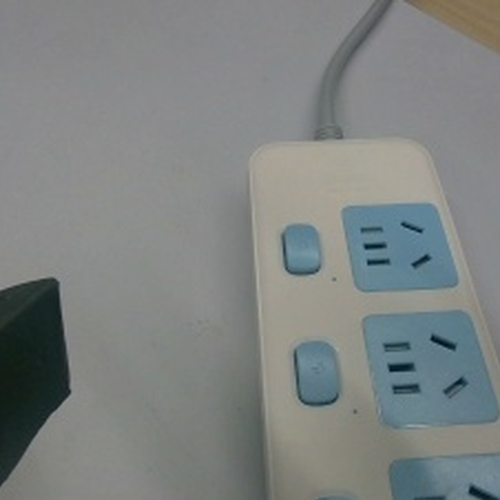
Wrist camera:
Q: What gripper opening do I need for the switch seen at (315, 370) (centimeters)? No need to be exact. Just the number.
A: 1
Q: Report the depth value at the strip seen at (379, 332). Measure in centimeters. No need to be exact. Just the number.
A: 14
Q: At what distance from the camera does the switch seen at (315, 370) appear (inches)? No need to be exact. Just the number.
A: 5
